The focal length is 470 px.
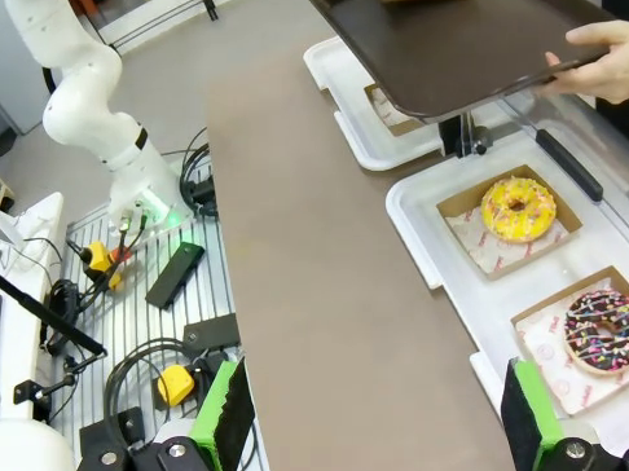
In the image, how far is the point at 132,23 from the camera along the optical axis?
3875 mm

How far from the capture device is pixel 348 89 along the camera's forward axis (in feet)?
2.817

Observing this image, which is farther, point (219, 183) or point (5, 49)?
point (5, 49)

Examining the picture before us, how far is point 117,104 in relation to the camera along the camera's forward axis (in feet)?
10.967

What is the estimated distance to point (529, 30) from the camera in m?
0.462

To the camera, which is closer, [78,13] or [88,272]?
[88,272]

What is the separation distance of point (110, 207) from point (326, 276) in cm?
62.9

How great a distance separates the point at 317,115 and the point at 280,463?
606 mm

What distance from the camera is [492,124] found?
26.23 inches

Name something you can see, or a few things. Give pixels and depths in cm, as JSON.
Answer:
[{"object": "dark serving tray", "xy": [456, 44], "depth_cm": 48.6}, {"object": "yellow donut", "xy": [517, 207], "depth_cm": 55.5}, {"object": "dark sprinkled donut", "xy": [605, 330], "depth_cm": 41.0}]

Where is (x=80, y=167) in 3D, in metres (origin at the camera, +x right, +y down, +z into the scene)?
(-1.575, -0.460, 2.875)

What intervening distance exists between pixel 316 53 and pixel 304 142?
28.2 cm

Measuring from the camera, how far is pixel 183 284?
915mm

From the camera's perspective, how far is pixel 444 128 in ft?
2.130

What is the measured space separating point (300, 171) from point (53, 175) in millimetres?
2905

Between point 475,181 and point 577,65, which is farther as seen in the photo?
point 475,181

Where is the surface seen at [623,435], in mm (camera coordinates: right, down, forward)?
(297, 195, 356)

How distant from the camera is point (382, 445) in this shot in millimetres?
466
